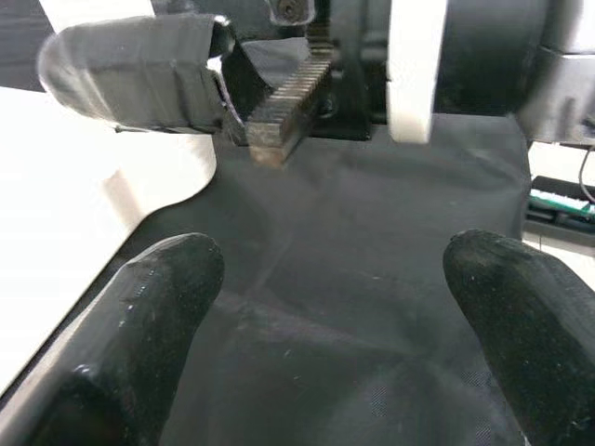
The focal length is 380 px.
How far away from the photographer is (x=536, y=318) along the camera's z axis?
65mm

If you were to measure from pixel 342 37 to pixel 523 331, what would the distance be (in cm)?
6.7

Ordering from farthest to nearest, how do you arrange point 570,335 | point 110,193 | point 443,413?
point 110,193 > point 443,413 > point 570,335

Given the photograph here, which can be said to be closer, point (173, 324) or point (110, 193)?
point (173, 324)

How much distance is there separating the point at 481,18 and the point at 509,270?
0.049 metres

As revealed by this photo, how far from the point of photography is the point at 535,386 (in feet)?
0.214

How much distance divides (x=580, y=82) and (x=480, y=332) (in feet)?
0.184

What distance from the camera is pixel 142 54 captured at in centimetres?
7.3

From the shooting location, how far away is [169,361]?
0.226 ft

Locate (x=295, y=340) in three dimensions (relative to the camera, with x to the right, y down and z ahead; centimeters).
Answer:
(-0.2, 4.3, 13.7)

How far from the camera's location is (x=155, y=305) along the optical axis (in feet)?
0.211

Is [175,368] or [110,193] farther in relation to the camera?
[110,193]

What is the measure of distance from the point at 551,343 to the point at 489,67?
5.4 cm

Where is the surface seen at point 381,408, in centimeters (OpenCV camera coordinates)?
(2.6, 5.8, 11.9)

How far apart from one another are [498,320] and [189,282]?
0.211 ft

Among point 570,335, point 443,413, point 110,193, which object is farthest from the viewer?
point 110,193

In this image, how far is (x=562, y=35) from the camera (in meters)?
0.071

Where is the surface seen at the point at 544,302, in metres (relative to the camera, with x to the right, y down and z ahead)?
(0.042, 0.014, 0.065)

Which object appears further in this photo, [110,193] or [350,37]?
[110,193]

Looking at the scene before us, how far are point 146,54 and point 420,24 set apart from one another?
0.053 m

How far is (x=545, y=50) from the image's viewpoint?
74mm

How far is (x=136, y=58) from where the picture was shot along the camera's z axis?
7.3 centimetres

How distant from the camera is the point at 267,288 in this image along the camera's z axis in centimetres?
15.4
